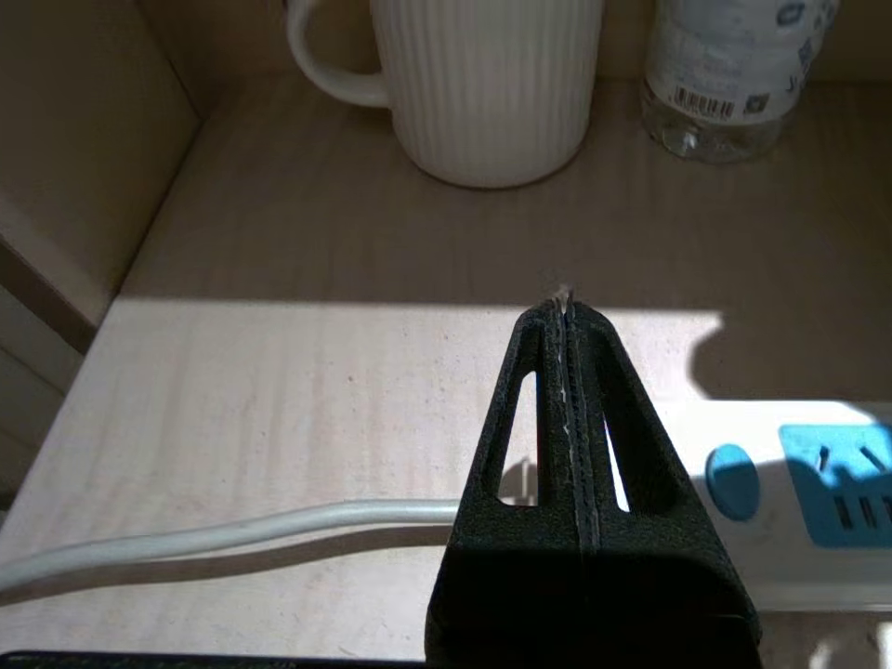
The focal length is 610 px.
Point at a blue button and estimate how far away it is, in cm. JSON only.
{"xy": [732, 477], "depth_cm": 19.0}
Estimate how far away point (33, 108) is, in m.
0.209
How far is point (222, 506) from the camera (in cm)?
20.0
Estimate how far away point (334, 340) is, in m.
0.236
